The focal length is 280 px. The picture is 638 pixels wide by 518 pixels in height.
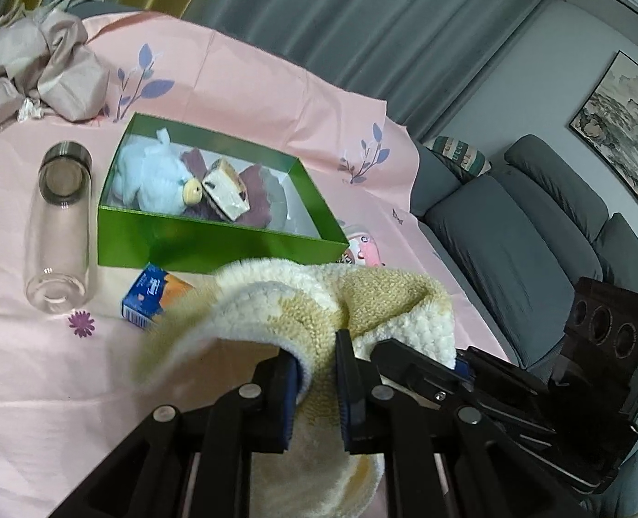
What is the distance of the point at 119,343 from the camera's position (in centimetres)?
17.0

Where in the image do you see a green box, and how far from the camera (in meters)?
(210, 242), 0.236 meters

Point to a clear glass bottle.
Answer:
(60,227)

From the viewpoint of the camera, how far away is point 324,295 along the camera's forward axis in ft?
0.44

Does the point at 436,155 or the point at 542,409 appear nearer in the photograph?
the point at 542,409

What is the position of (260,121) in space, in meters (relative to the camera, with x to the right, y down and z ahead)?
(-0.122, -0.287, 0.530)

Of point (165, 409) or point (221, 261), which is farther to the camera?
point (221, 261)

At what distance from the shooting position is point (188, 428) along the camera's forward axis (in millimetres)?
61

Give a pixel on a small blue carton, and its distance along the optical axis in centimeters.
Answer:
(150, 300), 18.9 centimeters

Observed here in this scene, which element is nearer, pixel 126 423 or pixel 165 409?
pixel 165 409

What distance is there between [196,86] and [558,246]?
3.927 ft

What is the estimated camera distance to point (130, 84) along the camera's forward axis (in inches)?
13.64

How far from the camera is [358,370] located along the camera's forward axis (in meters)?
0.09

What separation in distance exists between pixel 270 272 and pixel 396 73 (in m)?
1.29

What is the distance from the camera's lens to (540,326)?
0.69 m

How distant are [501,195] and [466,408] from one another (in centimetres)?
109.5

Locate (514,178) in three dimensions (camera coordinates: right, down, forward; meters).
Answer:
(0.802, -0.337, 0.925)

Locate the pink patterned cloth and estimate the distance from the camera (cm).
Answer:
[238,76], 45.2 cm

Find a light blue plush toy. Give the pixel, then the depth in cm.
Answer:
(155,182), 21.0 cm

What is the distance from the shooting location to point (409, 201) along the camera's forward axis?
2.882ft

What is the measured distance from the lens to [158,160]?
0.22 meters

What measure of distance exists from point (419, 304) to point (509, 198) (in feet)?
3.46
